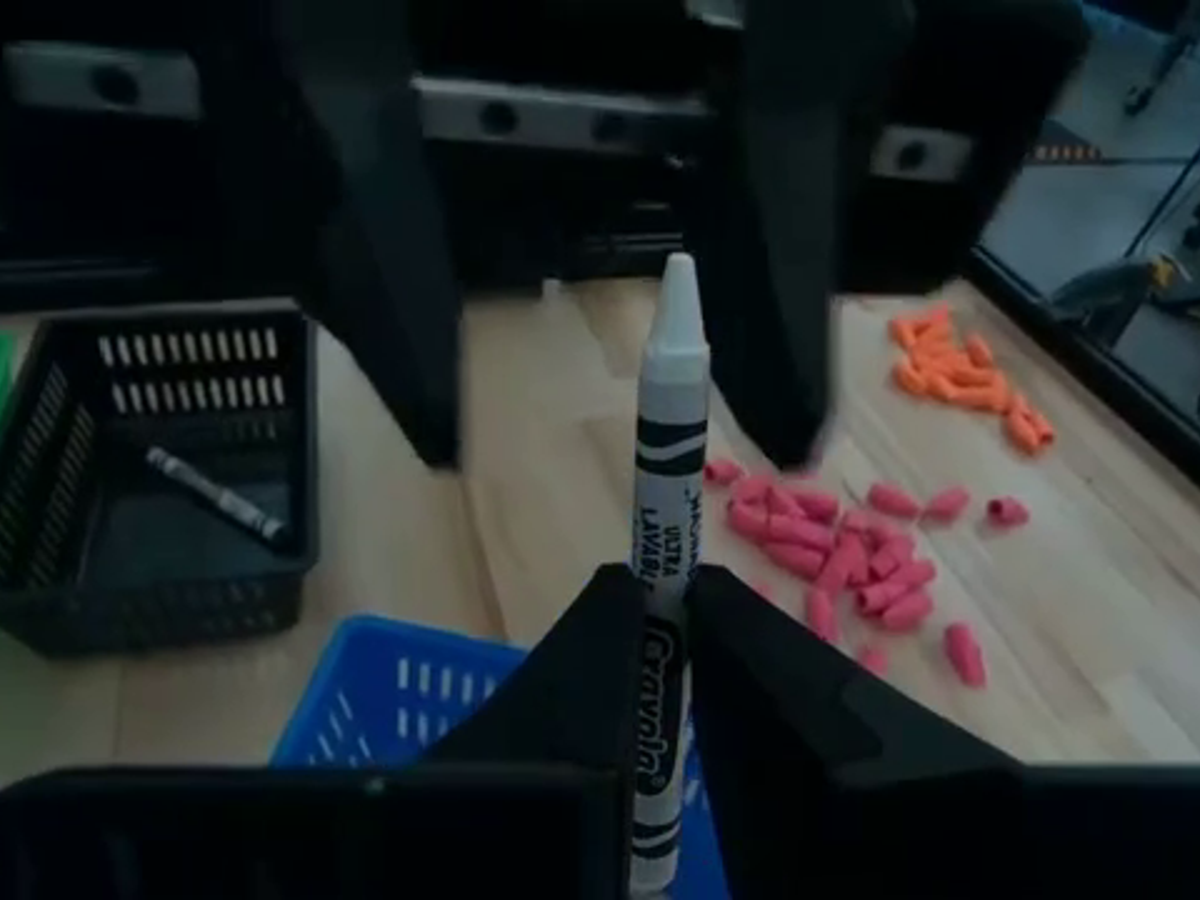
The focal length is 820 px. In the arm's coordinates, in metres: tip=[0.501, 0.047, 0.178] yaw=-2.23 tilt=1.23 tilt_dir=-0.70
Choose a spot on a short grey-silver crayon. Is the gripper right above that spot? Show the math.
Short grey-silver crayon: at (663, 463)
Where the gripper would land: (671, 593)
Offset right in the picture ≈ -0.004 m
Offset up in the picture ≈ -0.001 m
Picture right, in the arm's axes = (cos(yaw), sin(yaw)) = (cos(-2.23), sin(-2.23)) = (-0.612, -0.790)
Picture up, in the arm's axes = (-sin(yaw), cos(yaw)) = (0.790, -0.612)
Move = offset right × picture right + offset up × picture up = -0.004 × (-0.612, -0.790) + (-0.001) × (0.790, -0.612) = (0.002, 0.004) m
New position = tip + move = (0.501, 0.047) + (0.002, 0.004) = (0.503, 0.051) m
Distance to move = √(0.002² + 0.004²) = 0.004 m
Lined up (within 0.02 m)? 0.004 < 0.02, so yes
